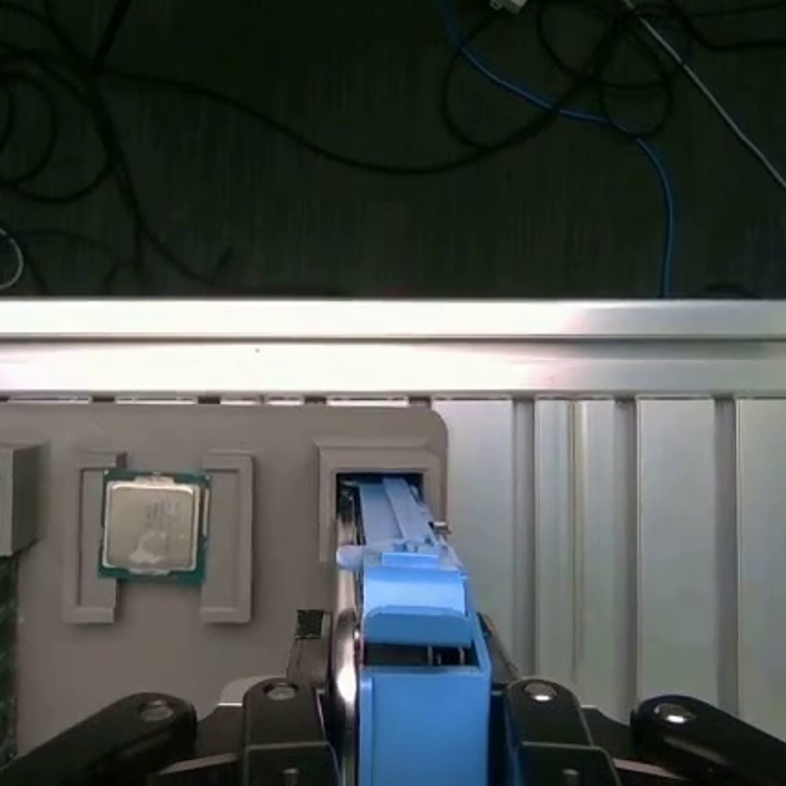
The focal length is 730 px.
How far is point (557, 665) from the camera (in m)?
0.270
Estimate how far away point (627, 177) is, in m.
1.142
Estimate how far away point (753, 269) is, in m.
1.144
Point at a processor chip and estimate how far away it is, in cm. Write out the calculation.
Location: (155, 511)
Endpoints: (151, 577), (157, 473)
Size in pixels = √((157 - 151)² + (577 - 473)²) = 104 px
Physical size ≈ 3.6 cm
Depth = focal length · physical size / size in pixels = 730 · 3.6 / 104 = 25.3 cm
